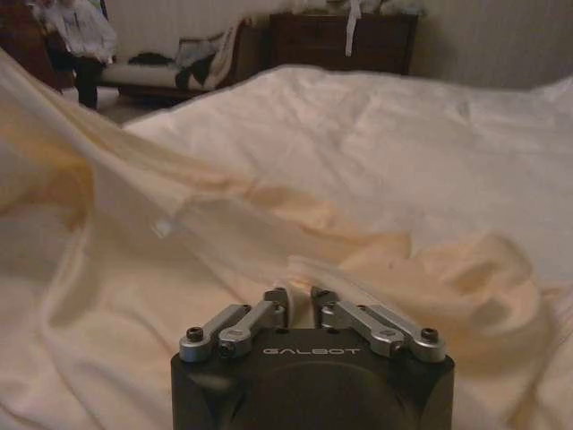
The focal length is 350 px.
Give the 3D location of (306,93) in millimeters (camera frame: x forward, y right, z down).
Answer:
(1188, 84, -420)

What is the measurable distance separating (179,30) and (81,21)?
980 mm

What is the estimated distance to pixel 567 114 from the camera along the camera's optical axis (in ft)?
3.288

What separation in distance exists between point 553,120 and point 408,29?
2.091 m

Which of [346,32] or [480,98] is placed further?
[346,32]

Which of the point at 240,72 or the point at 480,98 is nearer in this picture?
the point at 480,98

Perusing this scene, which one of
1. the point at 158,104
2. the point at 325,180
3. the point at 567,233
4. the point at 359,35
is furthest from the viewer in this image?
the point at 158,104

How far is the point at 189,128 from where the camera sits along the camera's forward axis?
0.746 m

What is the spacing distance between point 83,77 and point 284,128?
3395mm

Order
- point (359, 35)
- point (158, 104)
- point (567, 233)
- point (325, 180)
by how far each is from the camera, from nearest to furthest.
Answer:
point (567, 233), point (325, 180), point (359, 35), point (158, 104)

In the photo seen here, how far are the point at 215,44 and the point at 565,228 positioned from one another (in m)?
3.636

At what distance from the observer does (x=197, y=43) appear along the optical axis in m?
3.613

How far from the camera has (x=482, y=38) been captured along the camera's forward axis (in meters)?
2.926

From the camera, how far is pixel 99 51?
3288 millimetres

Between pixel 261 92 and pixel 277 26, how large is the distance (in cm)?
212.5

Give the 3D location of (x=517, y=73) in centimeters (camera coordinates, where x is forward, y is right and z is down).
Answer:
(295.8, 201.5, -122.4)

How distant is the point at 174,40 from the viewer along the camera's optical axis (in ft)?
12.559

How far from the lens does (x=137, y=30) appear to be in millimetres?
3902

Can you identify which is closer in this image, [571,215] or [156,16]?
[571,215]

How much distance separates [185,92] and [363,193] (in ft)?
9.994

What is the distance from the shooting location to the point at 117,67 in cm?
339.5

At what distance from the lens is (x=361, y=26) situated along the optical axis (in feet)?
8.956

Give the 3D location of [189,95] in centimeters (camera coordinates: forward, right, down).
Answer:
(317.4, -83.9, -110.7)
